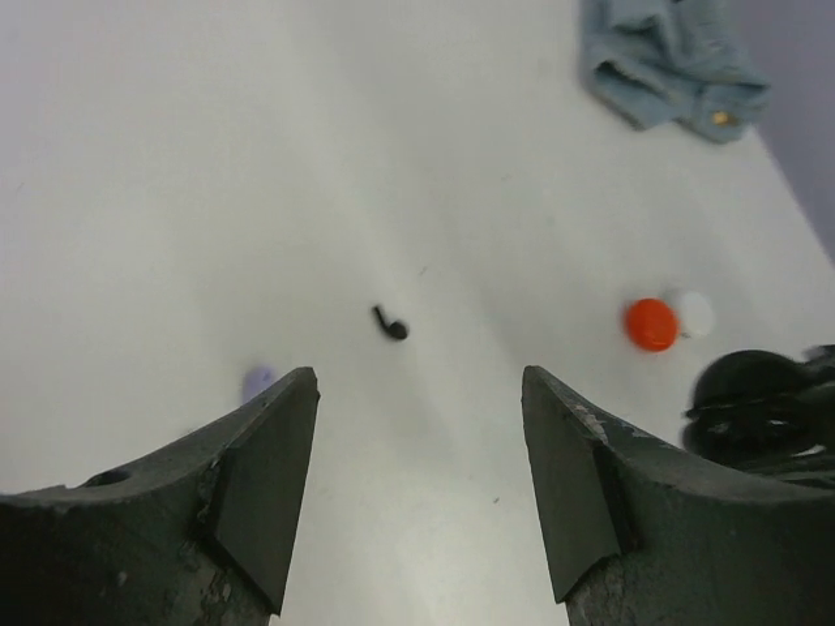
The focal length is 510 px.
Operator: How wide does the red disc measure? Give it in mm.
Robot: To grasp the red disc, the gripper must open about 48 millimeters.
Operator: I'd like the distance from the camera to the red disc. Give it in mm.
Robot: The camera is separated from the red disc by 442 millimeters.
